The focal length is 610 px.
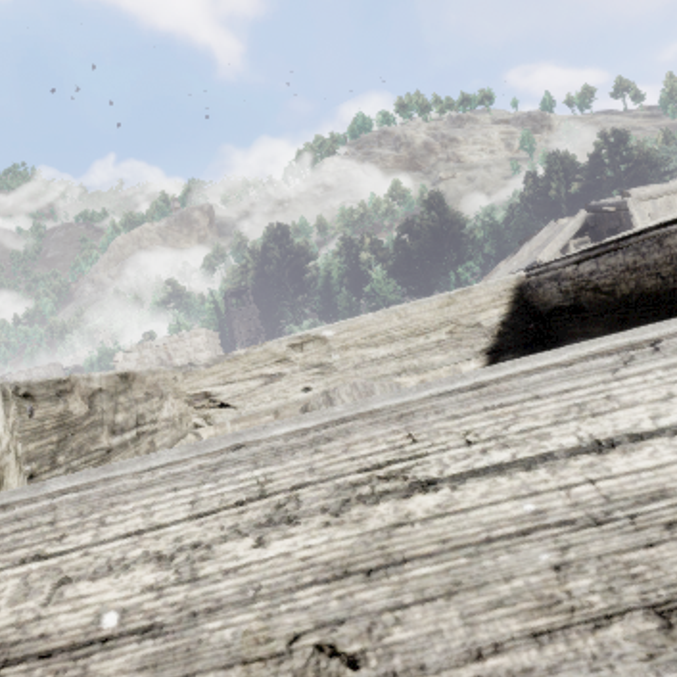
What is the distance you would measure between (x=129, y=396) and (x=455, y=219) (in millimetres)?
61202

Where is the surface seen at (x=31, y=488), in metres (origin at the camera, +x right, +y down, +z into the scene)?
(-0.55, 0.27, 1.10)

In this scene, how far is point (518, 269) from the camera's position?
2264 cm

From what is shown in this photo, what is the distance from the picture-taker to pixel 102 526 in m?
0.98

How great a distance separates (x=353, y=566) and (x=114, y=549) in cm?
37

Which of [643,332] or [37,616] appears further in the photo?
[643,332]

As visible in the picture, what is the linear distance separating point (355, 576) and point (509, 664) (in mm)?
207

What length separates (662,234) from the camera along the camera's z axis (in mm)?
2248

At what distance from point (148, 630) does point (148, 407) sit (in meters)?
2.03

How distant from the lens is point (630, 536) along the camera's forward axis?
0.79 m

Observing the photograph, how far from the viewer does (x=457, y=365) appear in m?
3.61

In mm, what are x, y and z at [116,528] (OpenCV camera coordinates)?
(-350, 294, 968)

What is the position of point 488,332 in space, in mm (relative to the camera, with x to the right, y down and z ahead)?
(860, -43, 3629)

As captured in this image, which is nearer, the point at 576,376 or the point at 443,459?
the point at 443,459

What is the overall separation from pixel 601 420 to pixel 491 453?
0.18 metres

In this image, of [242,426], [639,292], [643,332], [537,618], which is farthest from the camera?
[242,426]

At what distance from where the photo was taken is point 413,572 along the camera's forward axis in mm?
802

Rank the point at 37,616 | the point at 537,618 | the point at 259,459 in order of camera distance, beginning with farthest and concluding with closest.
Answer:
the point at 259,459 → the point at 37,616 → the point at 537,618

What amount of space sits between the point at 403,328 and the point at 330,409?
252cm

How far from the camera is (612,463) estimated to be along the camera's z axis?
2.94ft

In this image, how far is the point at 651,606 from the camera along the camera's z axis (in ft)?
2.33

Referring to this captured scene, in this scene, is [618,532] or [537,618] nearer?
[537,618]

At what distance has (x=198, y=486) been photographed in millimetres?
1017
